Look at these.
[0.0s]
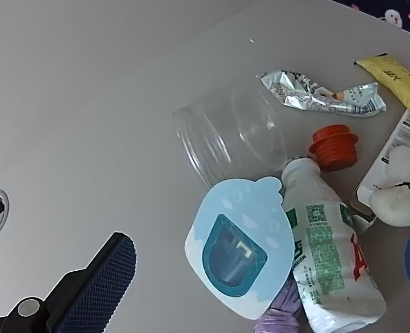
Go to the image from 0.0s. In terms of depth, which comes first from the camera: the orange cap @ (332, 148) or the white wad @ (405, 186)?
the white wad
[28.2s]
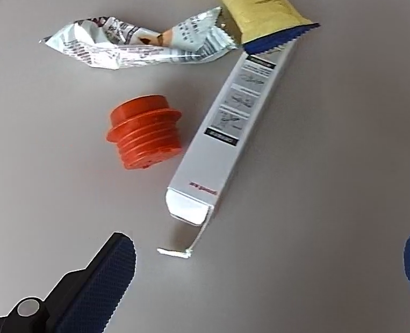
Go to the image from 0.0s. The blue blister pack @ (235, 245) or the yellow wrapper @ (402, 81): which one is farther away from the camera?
the yellow wrapper
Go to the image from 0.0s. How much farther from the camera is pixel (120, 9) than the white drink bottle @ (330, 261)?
0.143 metres
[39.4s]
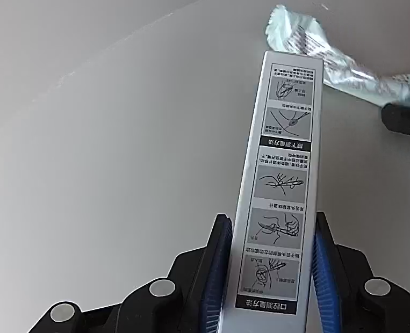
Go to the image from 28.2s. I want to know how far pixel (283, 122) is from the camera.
0.206 metres
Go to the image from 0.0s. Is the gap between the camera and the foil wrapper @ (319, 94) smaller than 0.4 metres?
yes
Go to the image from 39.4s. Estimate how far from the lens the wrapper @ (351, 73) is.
0.192 metres
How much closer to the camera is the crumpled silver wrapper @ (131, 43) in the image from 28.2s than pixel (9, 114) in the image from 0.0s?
0.088 metres
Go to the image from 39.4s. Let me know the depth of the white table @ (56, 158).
0.180 metres
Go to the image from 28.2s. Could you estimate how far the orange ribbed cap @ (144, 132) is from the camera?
0.170 metres
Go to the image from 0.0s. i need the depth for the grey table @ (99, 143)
0.341 metres
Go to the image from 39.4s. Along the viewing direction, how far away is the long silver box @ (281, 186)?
0.109 metres
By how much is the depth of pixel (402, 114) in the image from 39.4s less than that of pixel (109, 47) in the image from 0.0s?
0.182 metres
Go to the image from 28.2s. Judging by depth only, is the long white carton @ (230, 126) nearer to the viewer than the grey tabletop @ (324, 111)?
yes
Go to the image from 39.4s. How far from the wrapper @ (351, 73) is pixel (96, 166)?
0.166 metres
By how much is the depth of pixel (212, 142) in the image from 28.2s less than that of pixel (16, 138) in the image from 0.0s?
0.156 metres
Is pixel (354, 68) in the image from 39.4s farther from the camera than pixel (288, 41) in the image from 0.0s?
no
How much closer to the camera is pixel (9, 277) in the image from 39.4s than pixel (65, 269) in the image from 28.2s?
0.031 metres
